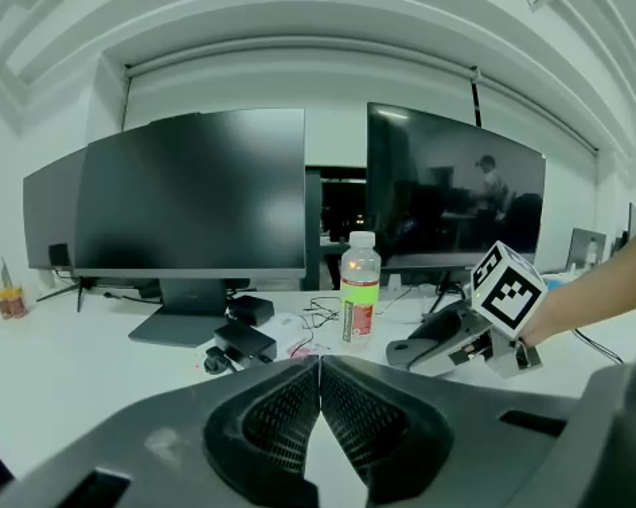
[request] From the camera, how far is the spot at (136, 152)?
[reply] 30.6 centimeters
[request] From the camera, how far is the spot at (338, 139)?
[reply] 75.3 centimeters
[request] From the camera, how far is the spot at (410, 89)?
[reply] 71.9 centimeters
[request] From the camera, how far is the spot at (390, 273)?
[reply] 44.1 centimeters
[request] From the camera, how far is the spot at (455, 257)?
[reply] 44.3 centimeters
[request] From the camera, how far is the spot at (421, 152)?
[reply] 37.7 centimeters
